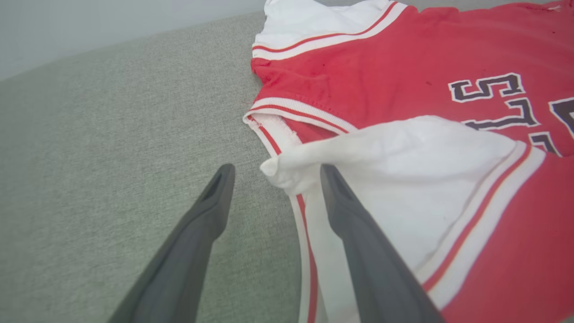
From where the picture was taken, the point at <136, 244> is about 12.8 cm away.
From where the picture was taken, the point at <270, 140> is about 15.9 cm away.
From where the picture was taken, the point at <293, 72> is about 18.2 cm away.
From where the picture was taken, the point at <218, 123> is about 17.1 cm away.
